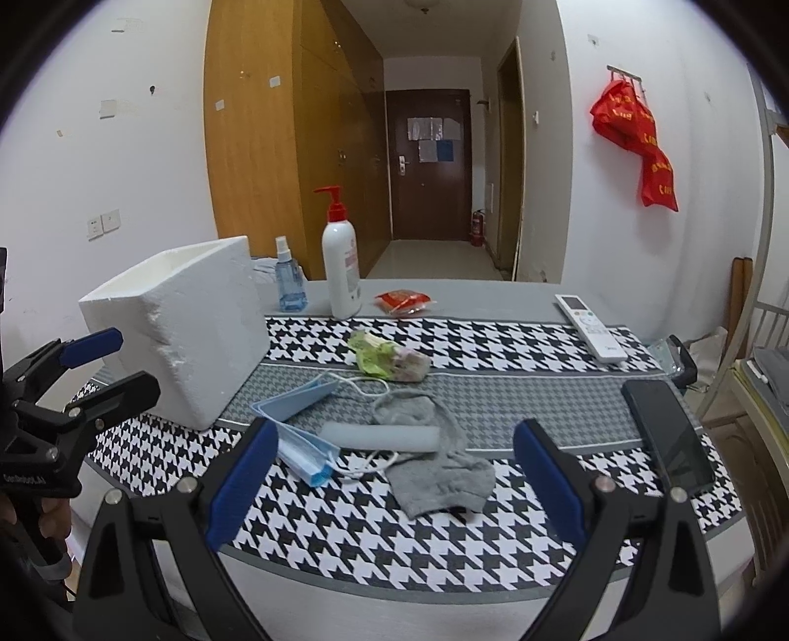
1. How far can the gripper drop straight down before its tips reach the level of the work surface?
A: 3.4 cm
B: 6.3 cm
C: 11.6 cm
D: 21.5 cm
C
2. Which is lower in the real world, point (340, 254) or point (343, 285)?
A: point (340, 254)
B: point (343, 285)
B
